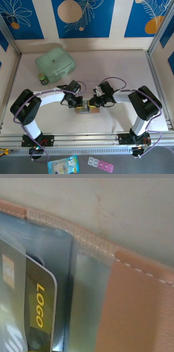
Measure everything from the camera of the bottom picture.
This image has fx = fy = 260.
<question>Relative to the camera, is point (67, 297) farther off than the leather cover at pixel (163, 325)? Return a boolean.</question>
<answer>true</answer>
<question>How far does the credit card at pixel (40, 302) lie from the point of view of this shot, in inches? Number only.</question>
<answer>3.3</answer>
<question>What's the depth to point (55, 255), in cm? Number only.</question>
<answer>8.0</answer>
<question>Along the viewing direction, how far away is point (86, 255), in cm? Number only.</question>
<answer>8.0</answer>
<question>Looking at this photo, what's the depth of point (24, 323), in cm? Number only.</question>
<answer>9.4</answer>
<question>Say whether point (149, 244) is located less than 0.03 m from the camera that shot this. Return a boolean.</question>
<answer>false</answer>
